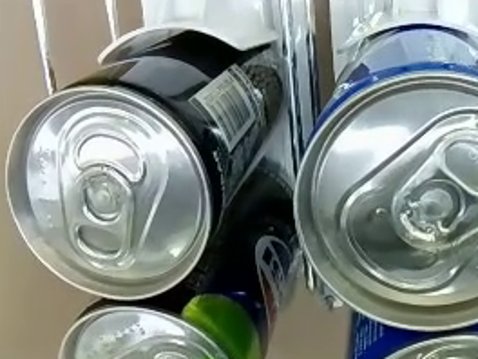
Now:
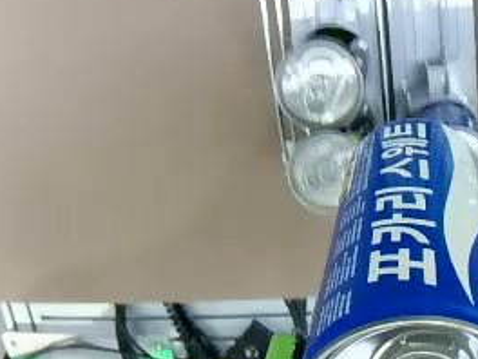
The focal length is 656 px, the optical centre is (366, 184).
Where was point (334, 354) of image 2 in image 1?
moved
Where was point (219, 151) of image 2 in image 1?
hidden
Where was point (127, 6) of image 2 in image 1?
out of view
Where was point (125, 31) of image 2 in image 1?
out of view
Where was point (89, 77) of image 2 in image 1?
out of view
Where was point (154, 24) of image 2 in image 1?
out of view
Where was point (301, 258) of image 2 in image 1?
out of view
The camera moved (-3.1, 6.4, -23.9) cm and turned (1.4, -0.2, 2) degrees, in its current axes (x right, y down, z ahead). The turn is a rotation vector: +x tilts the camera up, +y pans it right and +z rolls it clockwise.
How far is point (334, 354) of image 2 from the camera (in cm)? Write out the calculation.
Match in image 1: it moved, so can't triangulate
Depth ≈ 12.2 cm
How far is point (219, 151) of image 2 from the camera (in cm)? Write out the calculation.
Match in image 1: hidden, so can't triangulate
Depth ≈ 52.5 cm
